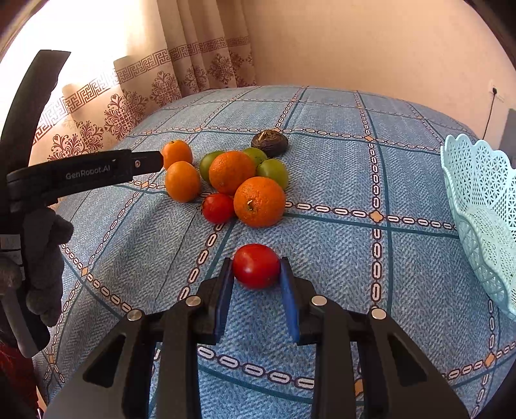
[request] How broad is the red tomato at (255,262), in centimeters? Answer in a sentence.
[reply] Measured across, the red tomato at (255,262) comes to 2.7 centimeters.
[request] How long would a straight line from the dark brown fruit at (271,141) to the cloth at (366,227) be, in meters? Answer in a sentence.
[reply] The distance of the dark brown fruit at (271,141) from the cloth at (366,227) is about 0.129 meters.
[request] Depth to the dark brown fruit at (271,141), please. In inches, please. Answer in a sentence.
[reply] The depth of the dark brown fruit at (271,141) is 8.0 inches.
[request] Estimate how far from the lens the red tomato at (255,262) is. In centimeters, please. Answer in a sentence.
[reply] In this image, the depth of the red tomato at (255,262) is roughly 10.8 centimeters.
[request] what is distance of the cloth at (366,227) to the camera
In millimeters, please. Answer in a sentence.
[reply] Relative to the camera, the cloth at (366,227) sits at a depth of 137 millimeters.
